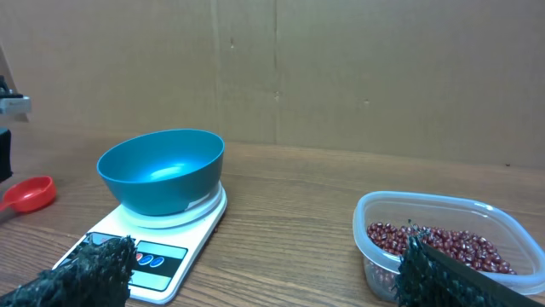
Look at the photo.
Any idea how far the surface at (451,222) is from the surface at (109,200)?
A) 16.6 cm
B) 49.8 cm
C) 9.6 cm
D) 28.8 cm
B
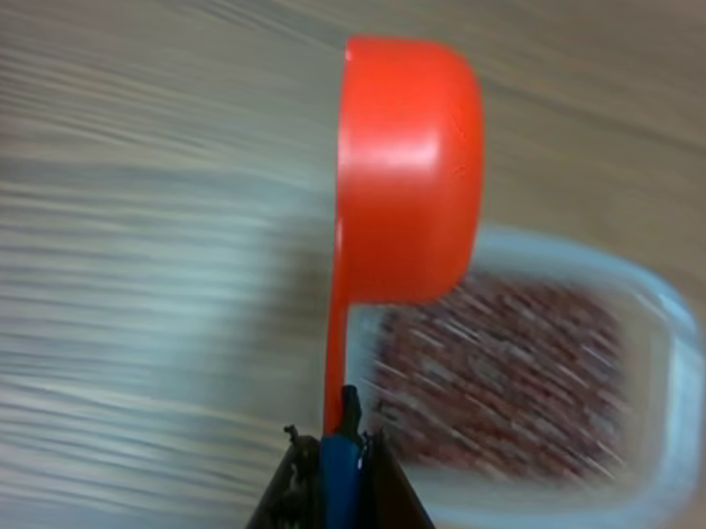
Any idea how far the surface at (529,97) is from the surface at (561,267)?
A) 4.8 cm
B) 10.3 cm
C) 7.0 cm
B
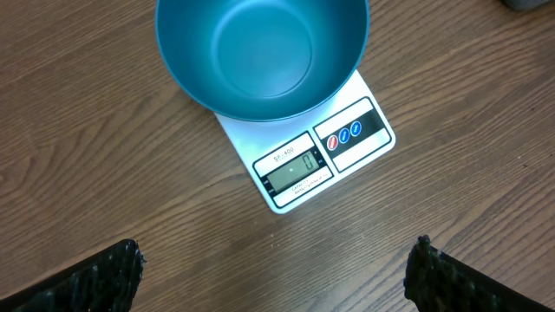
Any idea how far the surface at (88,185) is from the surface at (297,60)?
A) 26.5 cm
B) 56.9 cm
A
